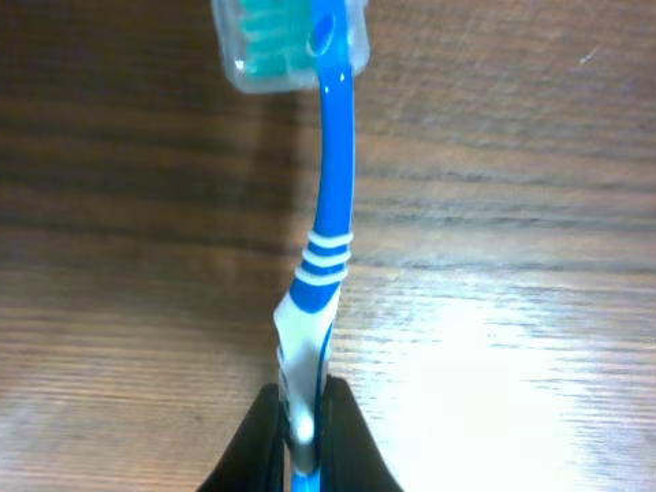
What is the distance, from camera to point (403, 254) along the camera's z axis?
0.102 meters

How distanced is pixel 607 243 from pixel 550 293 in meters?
0.016

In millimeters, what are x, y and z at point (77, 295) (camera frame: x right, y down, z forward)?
(-58, 12, 98)

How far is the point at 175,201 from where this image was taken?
93 mm

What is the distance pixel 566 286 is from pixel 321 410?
0.213ft

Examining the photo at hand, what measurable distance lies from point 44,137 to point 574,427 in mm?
146

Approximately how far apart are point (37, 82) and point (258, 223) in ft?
0.174

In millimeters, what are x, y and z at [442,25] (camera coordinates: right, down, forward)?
(22, -43, 88)

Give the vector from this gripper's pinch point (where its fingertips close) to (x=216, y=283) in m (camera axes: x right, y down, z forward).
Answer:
(-0.016, -0.026, 0.006)

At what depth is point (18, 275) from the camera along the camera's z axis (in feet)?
0.312

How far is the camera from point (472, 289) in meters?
0.107

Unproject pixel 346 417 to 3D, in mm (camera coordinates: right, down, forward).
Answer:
(3, 29, 76)

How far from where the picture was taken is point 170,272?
98 millimetres

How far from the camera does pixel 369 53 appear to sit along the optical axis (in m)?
0.088

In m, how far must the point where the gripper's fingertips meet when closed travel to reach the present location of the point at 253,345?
0.018

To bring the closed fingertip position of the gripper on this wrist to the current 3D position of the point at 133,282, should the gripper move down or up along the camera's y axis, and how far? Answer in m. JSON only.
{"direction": "up", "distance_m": 0.026}

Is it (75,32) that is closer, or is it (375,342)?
(75,32)

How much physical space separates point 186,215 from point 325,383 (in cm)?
4.6

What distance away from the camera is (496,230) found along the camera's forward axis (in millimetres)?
102

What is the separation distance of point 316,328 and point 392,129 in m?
0.044

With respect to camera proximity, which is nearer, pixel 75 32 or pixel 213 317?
pixel 75 32

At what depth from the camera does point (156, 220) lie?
0.309 ft

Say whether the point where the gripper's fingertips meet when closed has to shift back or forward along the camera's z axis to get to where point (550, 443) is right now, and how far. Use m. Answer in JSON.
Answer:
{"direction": "forward", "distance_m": 0.029}

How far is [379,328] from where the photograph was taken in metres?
0.108
